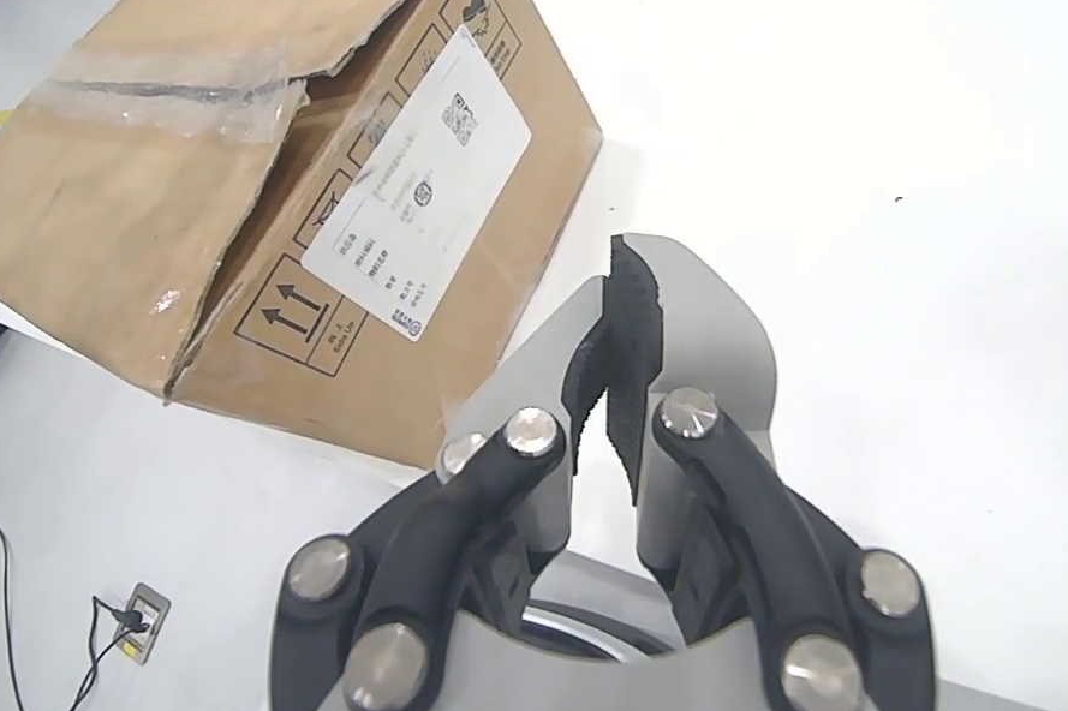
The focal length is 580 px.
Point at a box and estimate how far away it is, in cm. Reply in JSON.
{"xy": [155, 198], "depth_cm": 23.0}
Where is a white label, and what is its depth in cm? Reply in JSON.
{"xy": [401, 229], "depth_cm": 25.4}
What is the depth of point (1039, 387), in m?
0.236
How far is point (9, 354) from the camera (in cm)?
162.9
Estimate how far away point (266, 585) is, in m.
1.011
